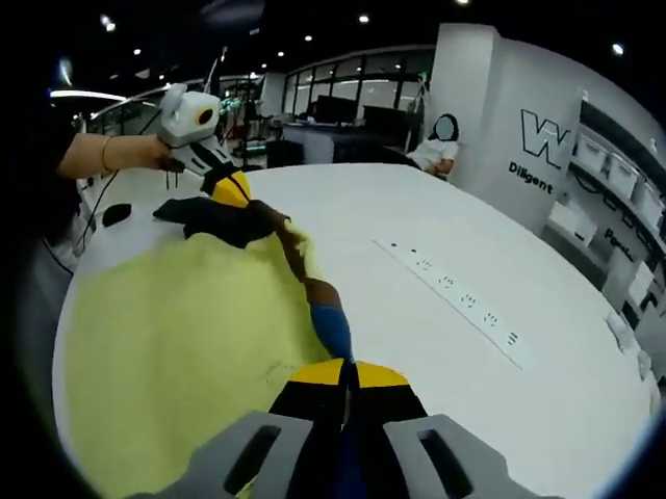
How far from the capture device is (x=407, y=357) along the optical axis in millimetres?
190

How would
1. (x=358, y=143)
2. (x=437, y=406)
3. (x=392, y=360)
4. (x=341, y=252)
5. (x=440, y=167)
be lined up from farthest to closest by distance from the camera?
(x=358, y=143) > (x=440, y=167) > (x=341, y=252) > (x=392, y=360) > (x=437, y=406)

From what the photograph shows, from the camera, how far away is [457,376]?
0.173 m

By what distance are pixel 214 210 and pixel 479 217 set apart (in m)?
0.645

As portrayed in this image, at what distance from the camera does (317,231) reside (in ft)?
1.134

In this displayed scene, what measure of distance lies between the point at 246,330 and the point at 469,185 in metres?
2.585

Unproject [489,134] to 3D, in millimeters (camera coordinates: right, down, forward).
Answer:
(1536, -1343, 1675)

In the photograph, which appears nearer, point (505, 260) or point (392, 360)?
point (392, 360)

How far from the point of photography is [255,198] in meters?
0.427

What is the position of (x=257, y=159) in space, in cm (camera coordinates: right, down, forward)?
(-161.4, -187.2, 352.5)

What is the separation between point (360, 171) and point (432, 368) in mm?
661

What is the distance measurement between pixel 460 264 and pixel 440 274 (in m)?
0.062

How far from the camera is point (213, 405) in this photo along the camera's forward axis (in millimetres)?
120

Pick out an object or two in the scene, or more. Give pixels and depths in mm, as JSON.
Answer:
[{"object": "yellow cloth", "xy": [177, 333], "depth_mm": 161}]

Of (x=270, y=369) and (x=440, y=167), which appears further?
(x=440, y=167)

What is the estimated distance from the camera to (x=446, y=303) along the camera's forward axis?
0.836 ft

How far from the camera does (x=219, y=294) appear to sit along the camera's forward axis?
20.8cm

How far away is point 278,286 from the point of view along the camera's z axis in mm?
232
